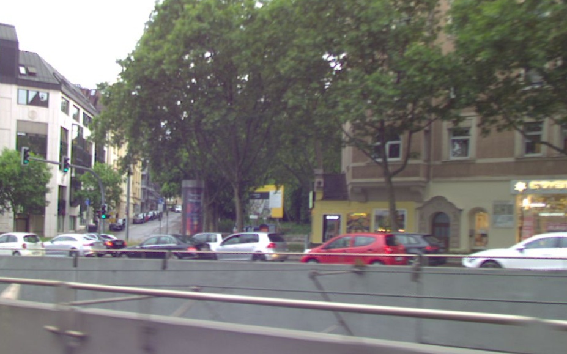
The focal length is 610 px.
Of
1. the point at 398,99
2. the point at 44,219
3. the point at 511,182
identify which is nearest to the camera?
the point at 398,99

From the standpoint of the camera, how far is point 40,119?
6842cm

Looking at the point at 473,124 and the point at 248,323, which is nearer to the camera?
the point at 248,323

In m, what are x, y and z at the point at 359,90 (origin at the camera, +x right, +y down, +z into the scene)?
(2.97, -3.35, 25.99)

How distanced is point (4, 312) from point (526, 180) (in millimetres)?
26212

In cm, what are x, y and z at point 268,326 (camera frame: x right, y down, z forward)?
(-35, 336, 1413)

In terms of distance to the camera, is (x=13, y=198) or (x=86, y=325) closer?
(x=86, y=325)

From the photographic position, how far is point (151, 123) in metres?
34.9

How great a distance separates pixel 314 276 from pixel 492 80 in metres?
16.8

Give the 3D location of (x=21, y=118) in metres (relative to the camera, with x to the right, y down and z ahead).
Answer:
(-30.15, -6.66, 67.01)

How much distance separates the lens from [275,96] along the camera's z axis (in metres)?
30.5

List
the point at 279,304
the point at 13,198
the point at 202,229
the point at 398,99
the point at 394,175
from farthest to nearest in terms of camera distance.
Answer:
1. the point at 13,198
2. the point at 202,229
3. the point at 394,175
4. the point at 398,99
5. the point at 279,304

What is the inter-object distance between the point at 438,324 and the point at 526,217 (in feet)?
93.8

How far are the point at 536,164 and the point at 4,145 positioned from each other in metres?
54.5

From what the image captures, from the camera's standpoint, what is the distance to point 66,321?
1729 cm

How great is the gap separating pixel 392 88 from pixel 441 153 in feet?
38.0

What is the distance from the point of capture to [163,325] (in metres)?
15.7

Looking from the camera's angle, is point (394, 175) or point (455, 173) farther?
point (455, 173)

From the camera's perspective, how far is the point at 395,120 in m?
29.8

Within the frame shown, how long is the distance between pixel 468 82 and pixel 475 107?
14.5 feet

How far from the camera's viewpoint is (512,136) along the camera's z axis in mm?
34252

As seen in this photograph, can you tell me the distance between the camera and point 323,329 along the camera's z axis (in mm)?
13498

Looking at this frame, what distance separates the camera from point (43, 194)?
198 ft
